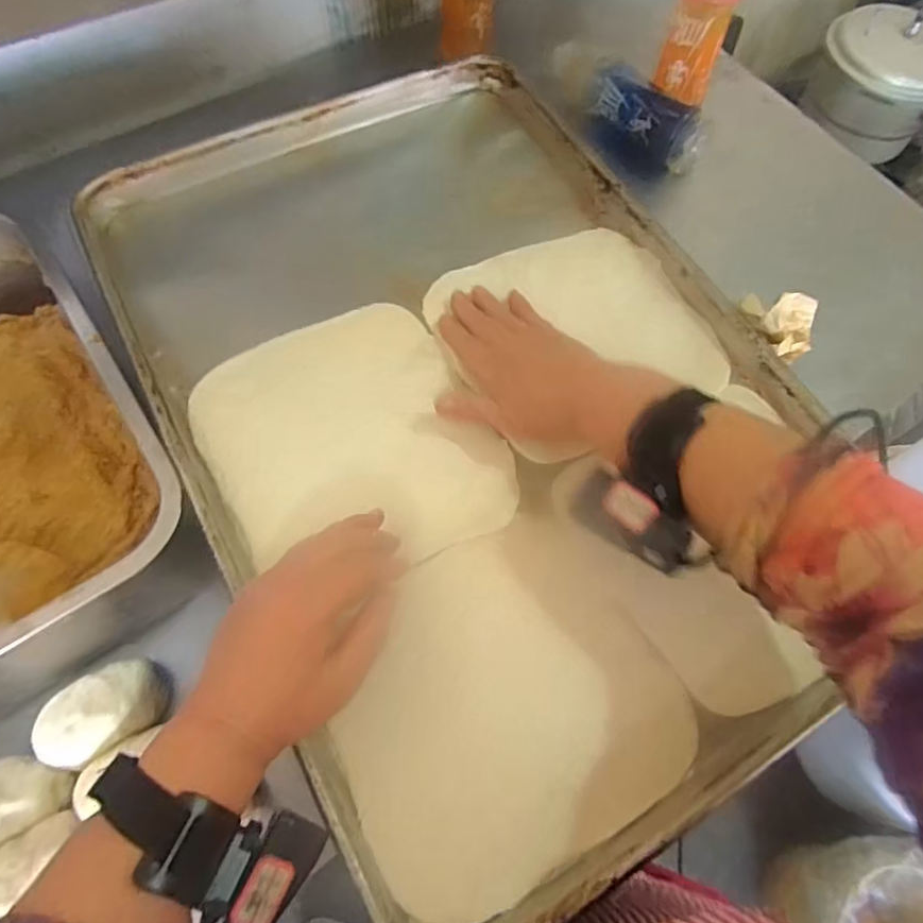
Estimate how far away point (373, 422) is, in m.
0.422
